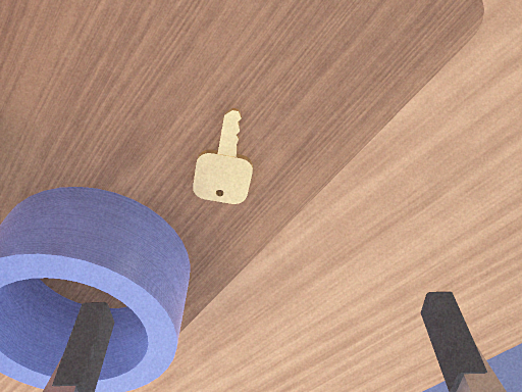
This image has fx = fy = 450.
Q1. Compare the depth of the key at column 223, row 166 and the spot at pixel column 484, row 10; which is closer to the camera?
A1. the spot at pixel column 484, row 10

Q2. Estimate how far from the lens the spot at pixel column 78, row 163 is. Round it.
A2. 21 centimeters

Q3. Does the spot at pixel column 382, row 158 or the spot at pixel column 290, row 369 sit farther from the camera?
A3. the spot at pixel column 290, row 369

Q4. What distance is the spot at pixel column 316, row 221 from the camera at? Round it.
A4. 23 centimeters

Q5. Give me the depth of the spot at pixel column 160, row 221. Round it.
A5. 23 centimeters

